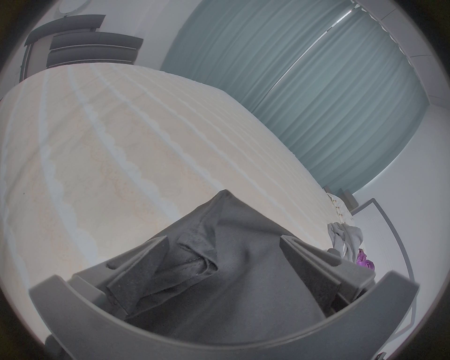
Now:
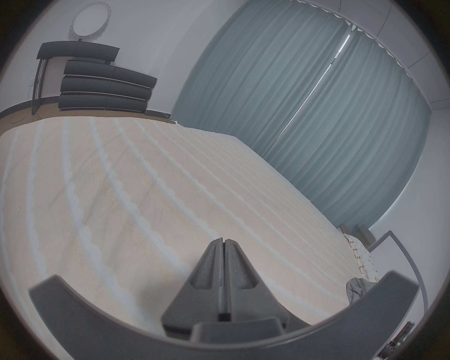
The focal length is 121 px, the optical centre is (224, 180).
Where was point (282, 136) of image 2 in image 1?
[272, 93]
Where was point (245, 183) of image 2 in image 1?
[226, 114]
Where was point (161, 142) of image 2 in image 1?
[151, 77]
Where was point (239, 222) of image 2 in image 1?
[216, 128]
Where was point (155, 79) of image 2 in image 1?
[141, 40]
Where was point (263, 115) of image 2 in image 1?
[253, 71]
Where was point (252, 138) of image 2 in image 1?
[241, 94]
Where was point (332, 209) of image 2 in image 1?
[318, 169]
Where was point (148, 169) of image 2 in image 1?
[141, 87]
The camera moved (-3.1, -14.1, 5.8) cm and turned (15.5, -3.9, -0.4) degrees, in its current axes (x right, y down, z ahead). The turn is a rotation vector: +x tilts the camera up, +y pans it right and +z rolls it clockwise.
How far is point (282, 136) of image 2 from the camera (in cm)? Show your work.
In image 1: (272, 93)
Lens distortion: too large to triangulate
Depth by eye ≈ 120.5 cm
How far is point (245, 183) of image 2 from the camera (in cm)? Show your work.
In image 1: (226, 114)
Lens distortion: too large to triangulate
Depth by eye ≈ 43.0 cm
